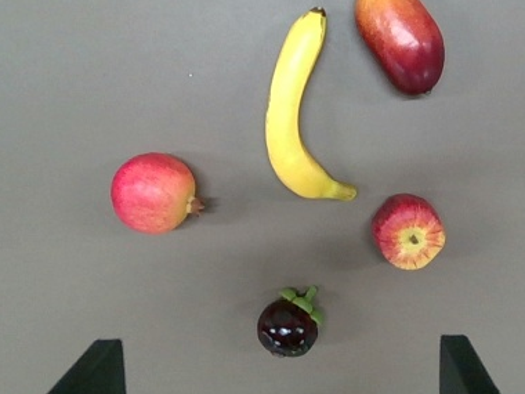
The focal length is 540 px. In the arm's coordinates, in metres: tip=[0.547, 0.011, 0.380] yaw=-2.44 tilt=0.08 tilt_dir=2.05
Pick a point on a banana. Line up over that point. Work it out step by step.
Banana: pixel (304, 176)
Spot straight below the gripper: (315, 146)
Offset right in the image ~ -0.010 m
Offset up in the image ~ -0.023 m
Image right, in the arm's axes = (cos(yaw), sin(yaw)) = (cos(-2.44), sin(-2.44)) = (-0.764, -0.645)
Image up, in the arm's axes = (-sin(yaw), cos(yaw)) = (0.645, -0.764)
Move = offset right * image right + offset up * image up = -0.010 * (-0.764, -0.645) + (-0.023) * (0.645, -0.764) = (-0.007, 0.024) m
Goal = tip + move = (0.547, 0.011) + (-0.007, 0.024) = (0.540, 0.035) m
Distance to move = sqrt((-0.007)**2 + 0.024**2) = 0.025 m
Lined up before moving (within 0.02 m)? 0.025 >= 0.02, so no
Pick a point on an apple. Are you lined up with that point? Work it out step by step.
Apple: pixel (405, 224)
Spot straight below the gripper: (315, 146)
Offset right in the image ~ 0.083 m
Offset up in the image ~ -0.064 m
Image right, in the arm's axes = (cos(yaw), sin(yaw)) = (cos(-2.44), sin(-2.44)) = (-0.764, -0.645)
Image up, in the arm's axes = (-sin(yaw), cos(yaw)) = (0.645, -0.764)
Move = offset right * image right + offset up * image up = 0.083 * (-0.764, -0.645) + (-0.064) * (0.645, -0.764) = (-0.105, -0.005) m
Goal = tip + move = (0.547, 0.011) + (-0.105, -0.005) = (0.442, 0.006) m
Distance to move = sqrt((-0.105)**2 + (-0.005)**2) = 0.105 m
Lined up (within 0.02 m)? 0.105 >= 0.02, so no
